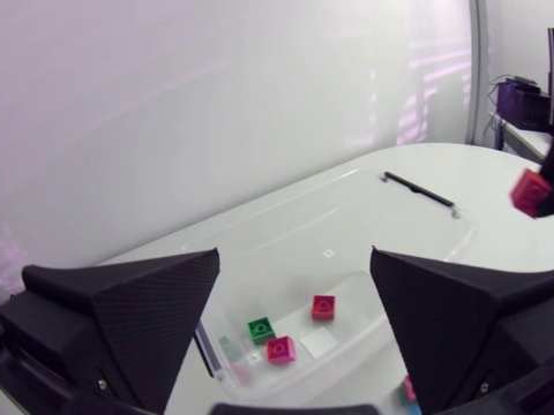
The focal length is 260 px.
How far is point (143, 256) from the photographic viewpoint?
0.53 metres

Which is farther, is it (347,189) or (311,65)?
(311,65)

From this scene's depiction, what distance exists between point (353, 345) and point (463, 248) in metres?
0.14

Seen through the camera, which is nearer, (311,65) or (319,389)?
(319,389)

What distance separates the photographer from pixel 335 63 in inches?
24.21

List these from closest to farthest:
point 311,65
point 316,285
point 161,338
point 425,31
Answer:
point 161,338 → point 316,285 → point 311,65 → point 425,31

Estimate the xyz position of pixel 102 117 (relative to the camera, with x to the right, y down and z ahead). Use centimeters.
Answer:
(-35.5, -17.2, 41.7)

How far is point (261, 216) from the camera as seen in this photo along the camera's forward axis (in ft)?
0.98

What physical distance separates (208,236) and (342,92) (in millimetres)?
587

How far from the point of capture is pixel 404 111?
82.9cm

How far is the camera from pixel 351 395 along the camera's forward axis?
9.90 inches

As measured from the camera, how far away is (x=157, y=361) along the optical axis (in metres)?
0.07

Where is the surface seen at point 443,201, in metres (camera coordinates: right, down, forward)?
(0.185, -0.004, 0.249)

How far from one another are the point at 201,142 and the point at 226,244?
34.0 cm

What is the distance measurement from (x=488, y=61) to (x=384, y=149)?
51.6 centimetres

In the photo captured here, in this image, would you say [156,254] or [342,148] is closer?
[156,254]

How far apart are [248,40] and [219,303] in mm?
518

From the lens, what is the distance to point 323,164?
747 millimetres

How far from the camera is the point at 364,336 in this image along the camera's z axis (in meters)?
0.16

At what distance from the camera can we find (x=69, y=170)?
42.2 centimetres

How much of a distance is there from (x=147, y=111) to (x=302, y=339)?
50.0cm

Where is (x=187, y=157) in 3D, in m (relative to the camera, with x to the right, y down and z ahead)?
(-0.200, -0.108, 0.550)

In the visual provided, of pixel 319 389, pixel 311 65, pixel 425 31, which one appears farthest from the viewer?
pixel 425 31
